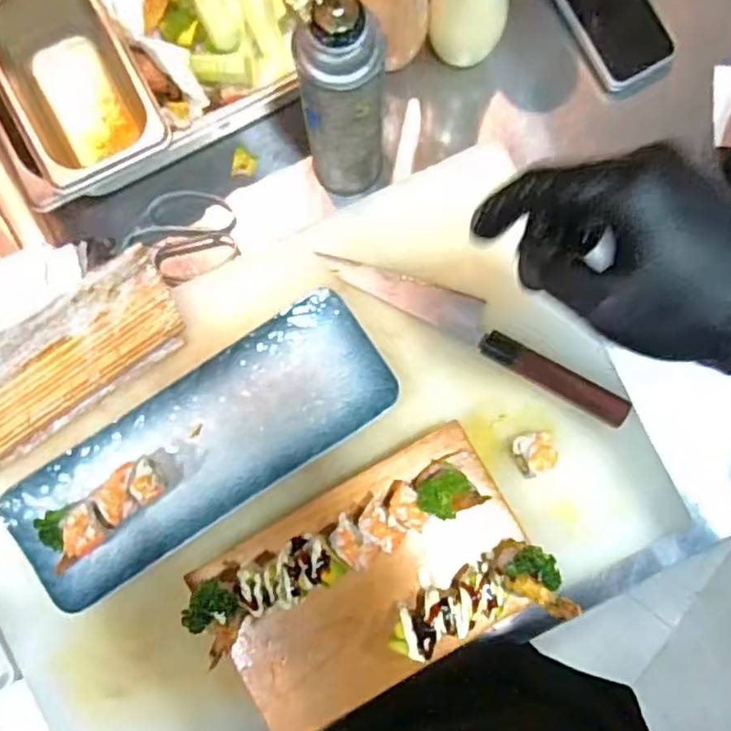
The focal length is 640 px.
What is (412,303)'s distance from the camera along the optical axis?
58.9 cm

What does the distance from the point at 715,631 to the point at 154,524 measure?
1.262m

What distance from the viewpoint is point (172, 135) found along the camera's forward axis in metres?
0.578

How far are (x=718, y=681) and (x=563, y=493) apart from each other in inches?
42.14

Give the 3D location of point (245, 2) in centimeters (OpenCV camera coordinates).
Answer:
(-10.2, -30.3, 60.9)

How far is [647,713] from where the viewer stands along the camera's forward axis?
4.181 ft

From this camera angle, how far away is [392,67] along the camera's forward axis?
0.663 m

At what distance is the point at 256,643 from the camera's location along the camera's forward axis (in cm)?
49.6

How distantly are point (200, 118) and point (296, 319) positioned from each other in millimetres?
186

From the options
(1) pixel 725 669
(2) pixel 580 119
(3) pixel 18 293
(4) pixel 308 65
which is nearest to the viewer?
(4) pixel 308 65

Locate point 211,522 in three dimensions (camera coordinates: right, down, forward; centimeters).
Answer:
(-13.2, 13.7, 53.6)

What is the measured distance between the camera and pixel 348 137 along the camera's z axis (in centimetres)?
54.8

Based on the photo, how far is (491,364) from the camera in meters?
0.573

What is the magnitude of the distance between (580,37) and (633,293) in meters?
0.474

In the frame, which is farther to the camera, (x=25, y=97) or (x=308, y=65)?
(x=25, y=97)

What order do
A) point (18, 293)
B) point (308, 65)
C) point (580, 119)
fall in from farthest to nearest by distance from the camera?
1. point (580, 119)
2. point (18, 293)
3. point (308, 65)

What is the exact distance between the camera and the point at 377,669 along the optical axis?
0.493 m

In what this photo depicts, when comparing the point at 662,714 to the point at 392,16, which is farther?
the point at 662,714

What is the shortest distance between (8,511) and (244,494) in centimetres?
19.7

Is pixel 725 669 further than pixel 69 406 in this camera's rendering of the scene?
Yes

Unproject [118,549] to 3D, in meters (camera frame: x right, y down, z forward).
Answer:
(-0.213, 0.161, 0.535)

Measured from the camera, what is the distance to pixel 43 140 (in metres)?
0.582

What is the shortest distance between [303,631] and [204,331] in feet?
0.904
